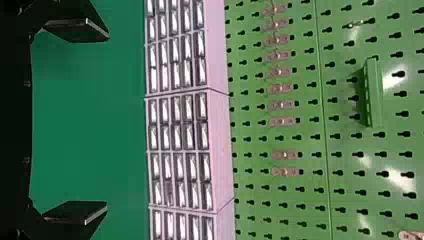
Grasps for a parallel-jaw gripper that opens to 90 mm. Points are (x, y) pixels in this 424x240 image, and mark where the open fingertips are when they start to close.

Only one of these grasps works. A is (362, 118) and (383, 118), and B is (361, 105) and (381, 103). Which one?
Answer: B

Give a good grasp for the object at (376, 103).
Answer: [[360, 95], [381, 93]]

